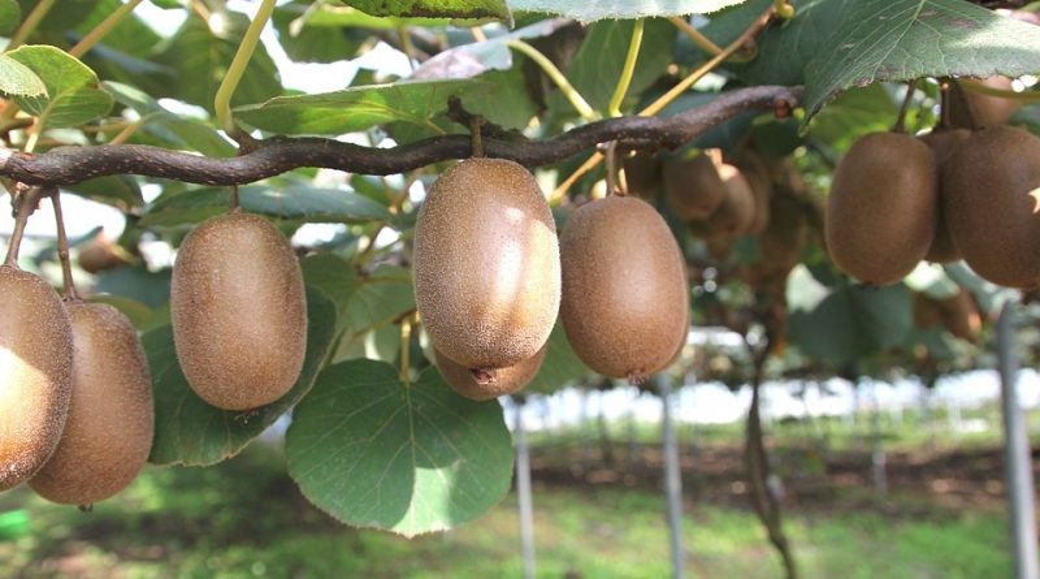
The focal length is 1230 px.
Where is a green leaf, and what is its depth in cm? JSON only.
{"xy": [265, 206], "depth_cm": 50.1}
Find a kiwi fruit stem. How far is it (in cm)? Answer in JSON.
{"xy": [63, 249], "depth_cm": 41.4}
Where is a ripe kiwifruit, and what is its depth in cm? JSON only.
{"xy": [486, 263], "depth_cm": 38.5}
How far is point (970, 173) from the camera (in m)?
0.47
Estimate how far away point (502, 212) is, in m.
0.39
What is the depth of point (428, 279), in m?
0.39
